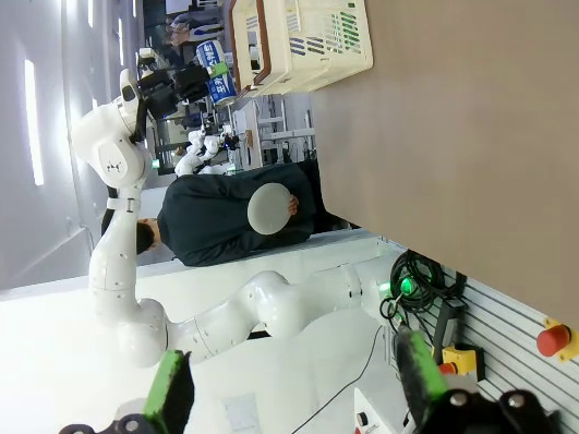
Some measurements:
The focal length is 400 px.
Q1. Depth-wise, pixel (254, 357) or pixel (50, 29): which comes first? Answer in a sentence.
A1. The closer one is pixel (254, 357).

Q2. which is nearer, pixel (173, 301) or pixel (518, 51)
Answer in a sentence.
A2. The nearer one is pixel (518, 51).

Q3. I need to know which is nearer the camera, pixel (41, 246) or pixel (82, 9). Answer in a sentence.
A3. Pretty sure it's pixel (41, 246).

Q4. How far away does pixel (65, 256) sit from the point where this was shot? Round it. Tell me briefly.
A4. Close to 316 centimeters.

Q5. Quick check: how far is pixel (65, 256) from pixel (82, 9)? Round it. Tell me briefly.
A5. Around 306 centimeters, point to point.

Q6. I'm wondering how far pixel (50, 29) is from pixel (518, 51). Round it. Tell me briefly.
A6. Roughly 422 centimeters in a straight line.

